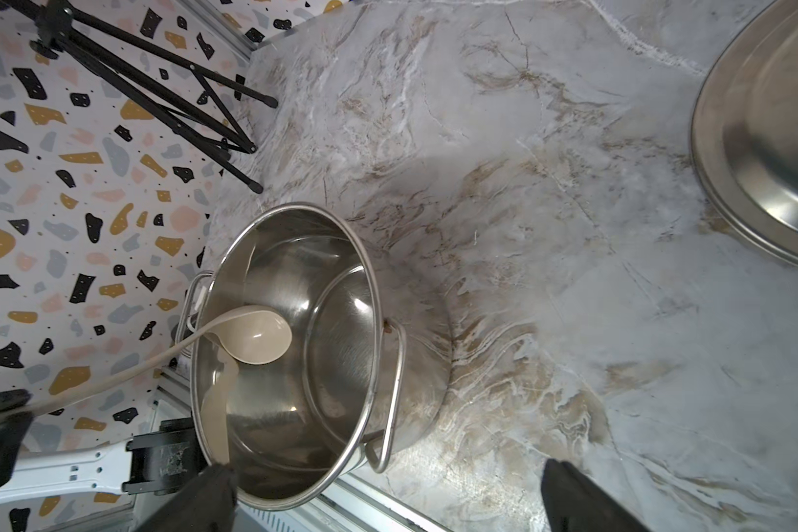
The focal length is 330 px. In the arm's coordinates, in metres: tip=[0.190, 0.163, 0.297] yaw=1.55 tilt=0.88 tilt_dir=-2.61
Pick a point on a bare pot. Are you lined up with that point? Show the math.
Bare pot: pixel (337, 304)
Where the gripper would land if lowered vertically: (548, 413)
Offset right in the picture ≈ -0.273 m
Offset up in the picture ≈ 0.131 m
Picture right, in the arm's axes = (cos(yaw), sin(yaw)) = (cos(1.55), sin(1.55)) = (0.021, 1.000)
Picture up, in the arm's axes = (-sin(yaw), cos(yaw)) = (-1.000, 0.021)
Move = offset right · picture right + offset up · picture up = -0.273 · (0.021, 1.000) + 0.131 · (-1.000, 0.021) = (-0.137, -0.270) m
Target = tip + move = (0.190, 0.163) + (-0.137, -0.270) = (0.053, -0.107) m
Length of the move = √((-0.137)² + (-0.270)²) = 0.303 m
Lined up (within 0.02 m)? 0.303 ≥ 0.02, so no
